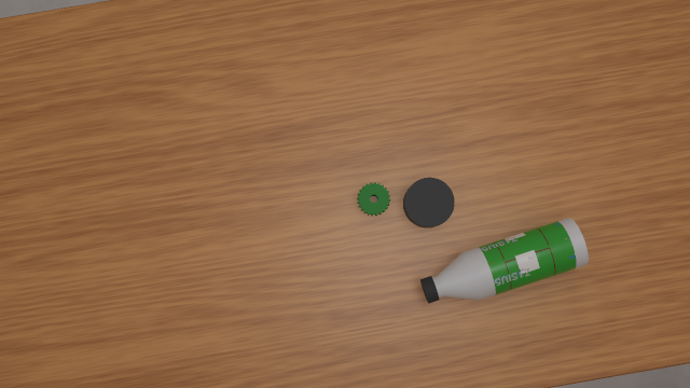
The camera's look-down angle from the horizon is 85°.
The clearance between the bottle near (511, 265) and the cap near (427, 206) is 0.042 m.
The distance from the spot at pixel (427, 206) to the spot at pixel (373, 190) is 0.068 m.
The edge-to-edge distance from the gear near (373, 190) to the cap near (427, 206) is 0.016 m.
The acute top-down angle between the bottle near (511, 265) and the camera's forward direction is 69°.
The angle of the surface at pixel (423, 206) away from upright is 90°.
